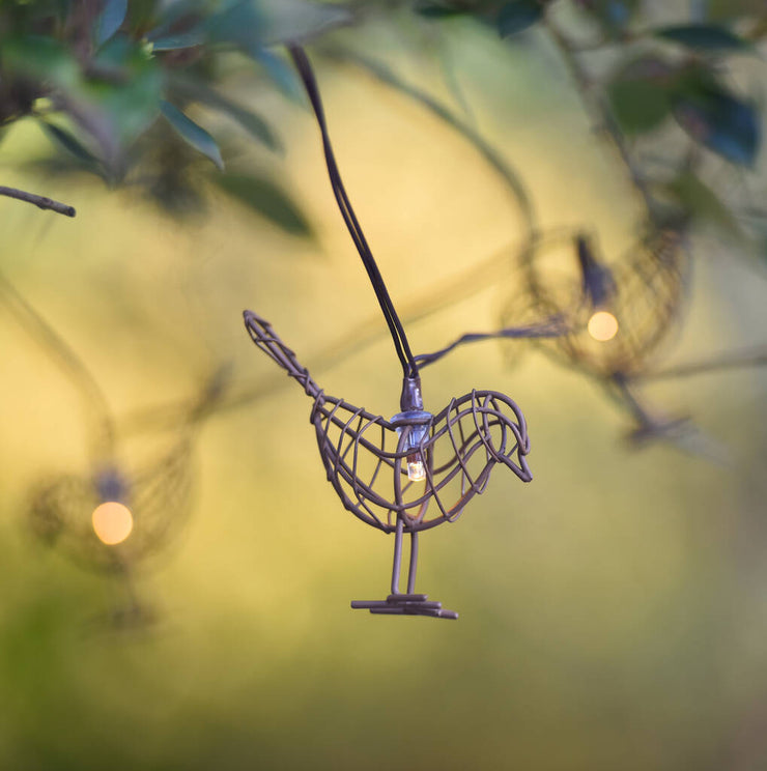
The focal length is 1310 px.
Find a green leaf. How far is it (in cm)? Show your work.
Location: (228, 109)
Opposite edges: (173, 78), (281, 144)
Apparent size = sqrt((281 - 173)**2 + (144 - 78)**2) = 127 px
Real size ~ 4.0 cm
Distance from the camera = focal length * real size / apparent size = 1310 * 4.0 / 127 = 41.3 cm
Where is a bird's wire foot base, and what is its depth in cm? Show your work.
Location: (404, 606)
Opposite edges: (351, 602), (457, 614)
Apparent size = sqrt((457 - 351)**2 + (614 - 602)**2) = 107 px
Real size ~ 2.7 cm
Distance from the camera = focal length * real size / apparent size = 1310 * 2.7 / 107 = 33.1 cm
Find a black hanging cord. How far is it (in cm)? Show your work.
Location: (350, 217)
Opposite edges: (291, 46), (409, 375)
Apparent size = sqrt((409 - 291)**2 + (375 - 46)**2) = 350 px
Real size ~ 9.0 cm
Distance from the camera = focal length * real size / apparent size = 1310 * 9.0 / 350 = 33.7 cm
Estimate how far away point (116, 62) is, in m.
0.264
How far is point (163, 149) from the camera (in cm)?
53.0
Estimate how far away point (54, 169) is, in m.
0.524
